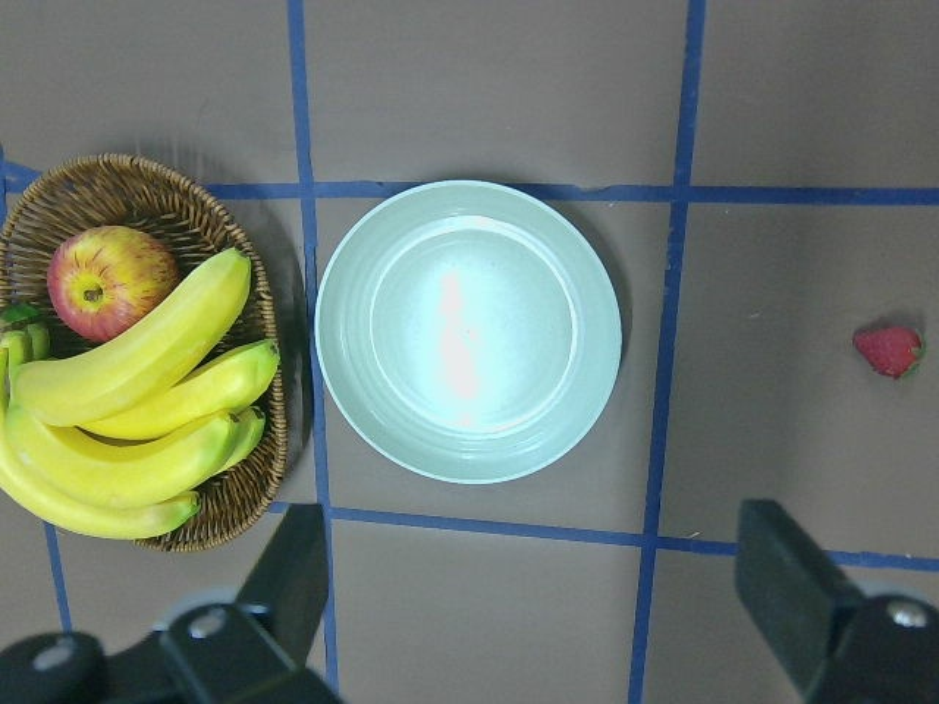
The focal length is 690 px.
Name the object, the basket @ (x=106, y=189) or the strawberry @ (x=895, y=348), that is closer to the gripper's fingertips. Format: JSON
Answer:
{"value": "strawberry"}
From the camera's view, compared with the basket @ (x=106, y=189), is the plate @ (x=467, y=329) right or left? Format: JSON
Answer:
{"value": "right"}
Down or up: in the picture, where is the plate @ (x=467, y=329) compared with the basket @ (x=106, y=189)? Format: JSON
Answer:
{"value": "down"}
